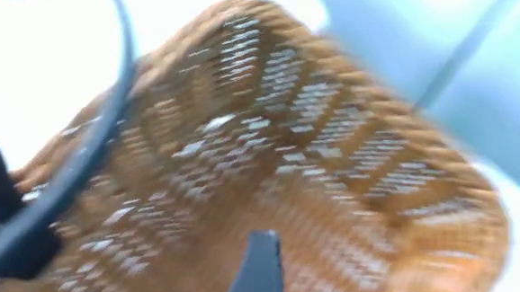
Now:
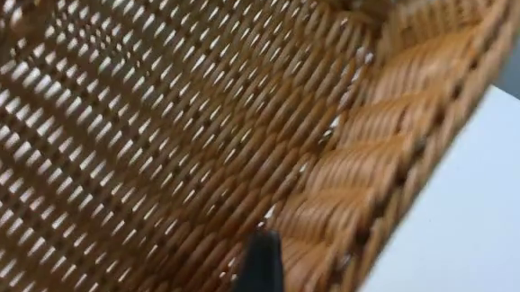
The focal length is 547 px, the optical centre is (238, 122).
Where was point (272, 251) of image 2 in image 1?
on the gripper
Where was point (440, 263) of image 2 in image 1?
out of view
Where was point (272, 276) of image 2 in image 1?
on the gripper
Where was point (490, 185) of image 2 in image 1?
out of view
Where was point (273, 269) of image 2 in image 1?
on the gripper
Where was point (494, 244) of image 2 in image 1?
out of view
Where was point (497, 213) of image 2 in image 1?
out of view
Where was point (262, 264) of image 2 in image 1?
on the gripper
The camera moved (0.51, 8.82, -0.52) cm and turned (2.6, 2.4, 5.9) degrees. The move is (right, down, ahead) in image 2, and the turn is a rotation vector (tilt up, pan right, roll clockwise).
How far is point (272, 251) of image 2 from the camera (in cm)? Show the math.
Same point in image 1: it moves with the camera, so can't triangulate
Estimated depth ≈ 10.5 cm
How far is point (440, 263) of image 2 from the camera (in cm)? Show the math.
Same point in image 1: out of view, so can't triangulate
Estimated depth ≈ 41.0 cm
